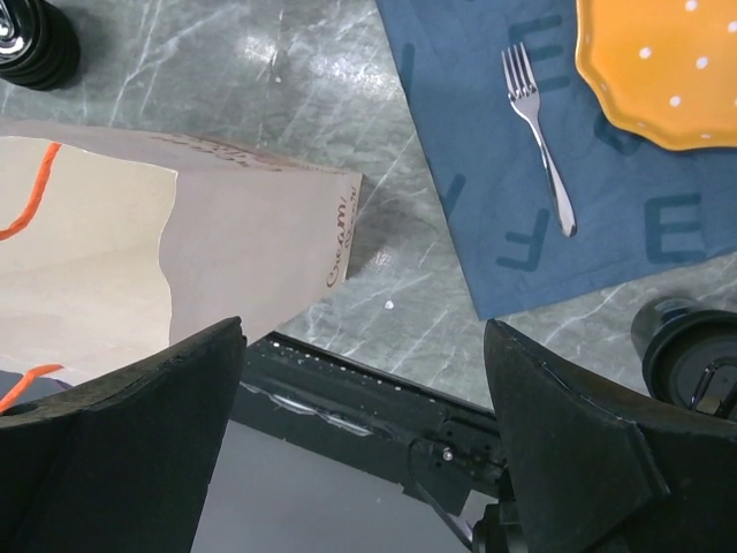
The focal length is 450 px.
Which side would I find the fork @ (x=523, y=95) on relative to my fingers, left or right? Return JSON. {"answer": "right"}
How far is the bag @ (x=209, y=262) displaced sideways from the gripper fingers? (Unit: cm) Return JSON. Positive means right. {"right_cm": -7.8}
